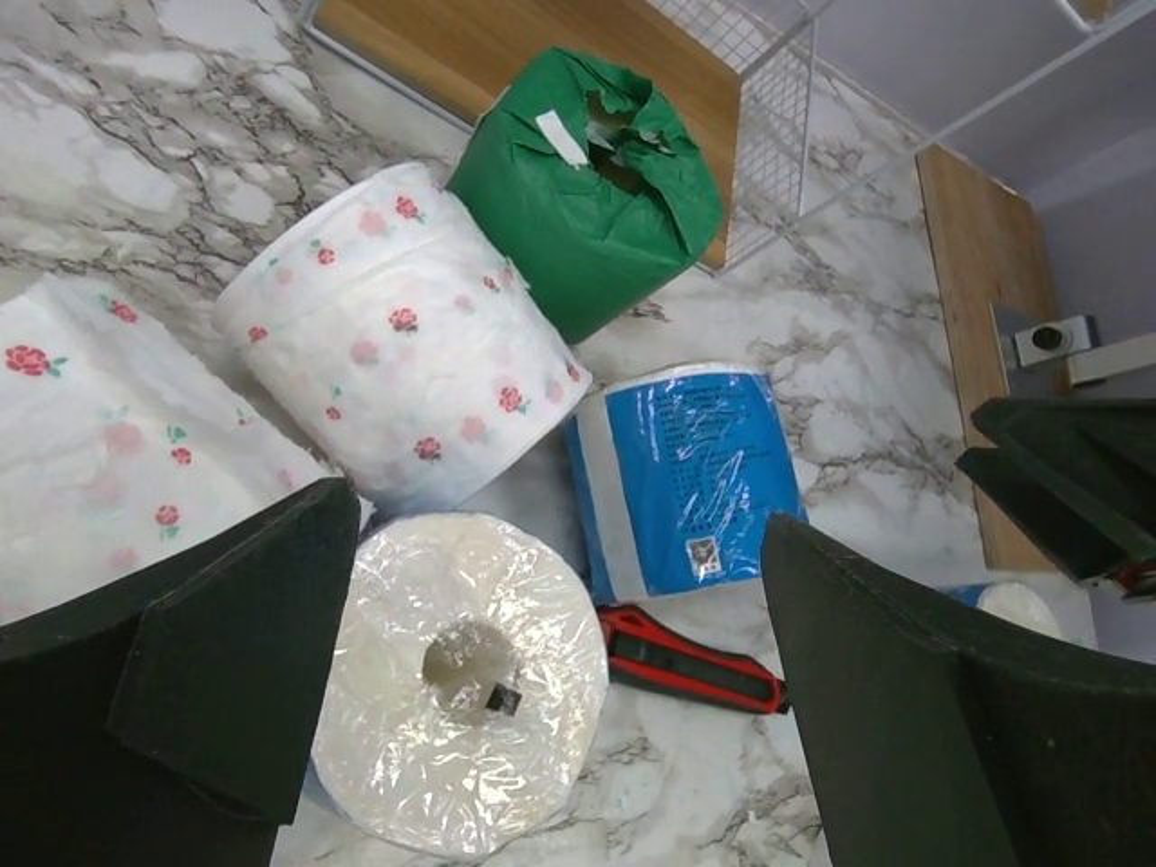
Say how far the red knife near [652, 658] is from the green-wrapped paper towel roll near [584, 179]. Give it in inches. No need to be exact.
about 10 inches
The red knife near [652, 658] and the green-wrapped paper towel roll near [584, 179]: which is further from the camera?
the red knife
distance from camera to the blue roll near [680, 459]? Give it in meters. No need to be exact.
about 0.32 meters
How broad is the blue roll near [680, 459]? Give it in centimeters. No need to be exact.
about 10 centimeters
